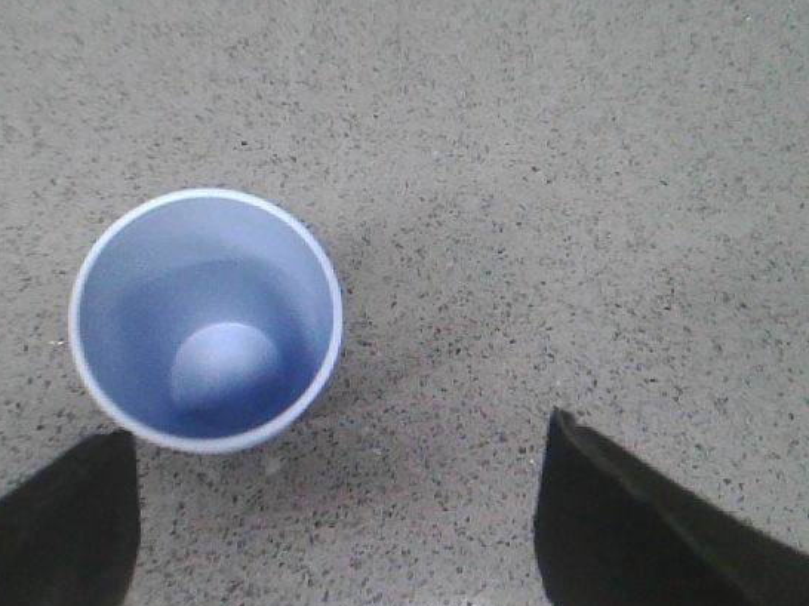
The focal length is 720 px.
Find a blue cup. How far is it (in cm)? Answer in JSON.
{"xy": [209, 320], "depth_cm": 31.1}
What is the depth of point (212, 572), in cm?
28.9
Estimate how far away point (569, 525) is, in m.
0.098
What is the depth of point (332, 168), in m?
0.344
